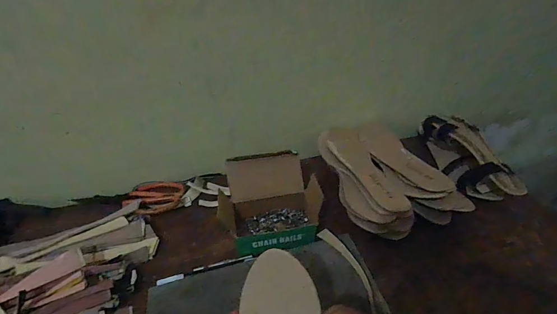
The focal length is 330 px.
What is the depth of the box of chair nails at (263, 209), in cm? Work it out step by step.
Opposite edges: (218, 200), (323, 200)
True span ≈ 16.3 cm
Span in pixels = 323 - 218 = 105 px
Depth = focal length · true span / span in pixels = 330 · 16.3 / 105 = 51.2 cm
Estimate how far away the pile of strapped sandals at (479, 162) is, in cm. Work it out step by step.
Opposite edges: (430, 115), (501, 200)
True span ≈ 19.9 cm
Span in pixels = √((501 - 430)² + (200 - 115)²) = 111 px
Depth = focal length · true span / span in pixels = 330 · 19.9 / 111 = 59.2 cm
